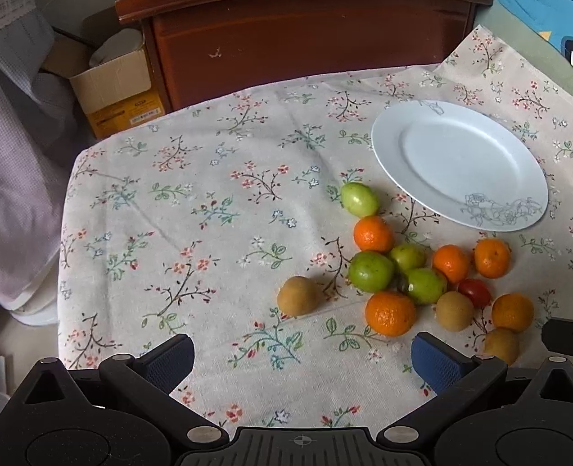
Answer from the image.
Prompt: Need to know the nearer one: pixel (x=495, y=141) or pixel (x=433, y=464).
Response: pixel (x=433, y=464)

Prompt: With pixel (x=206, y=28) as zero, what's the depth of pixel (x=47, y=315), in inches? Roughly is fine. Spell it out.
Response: nine inches

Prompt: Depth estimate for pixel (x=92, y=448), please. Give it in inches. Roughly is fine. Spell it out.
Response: two inches

